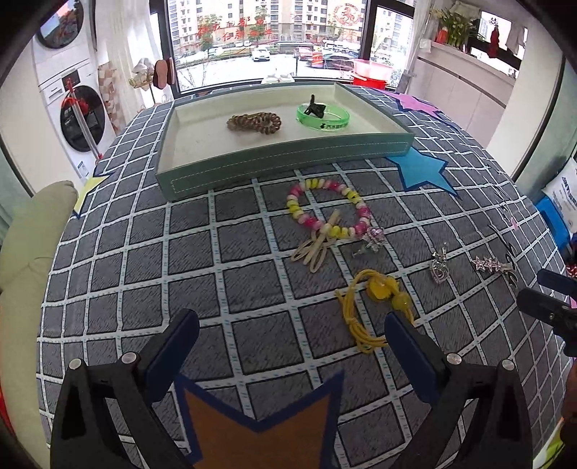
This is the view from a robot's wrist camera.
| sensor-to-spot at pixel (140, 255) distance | 0.15 m |
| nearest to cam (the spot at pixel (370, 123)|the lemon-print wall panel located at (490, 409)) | not visible |
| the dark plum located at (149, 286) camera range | can't see any dark plum |
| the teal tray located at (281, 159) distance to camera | 0.20 m |
